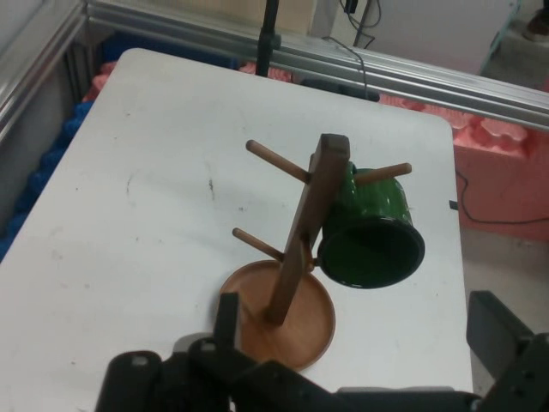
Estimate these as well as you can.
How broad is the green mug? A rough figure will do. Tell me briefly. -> The true width of the green mug is 3 in.
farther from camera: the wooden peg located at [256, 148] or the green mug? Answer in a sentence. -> Between the wooden peg located at [256, 148] and the green mug, the object deeper in the scene is the green mug.
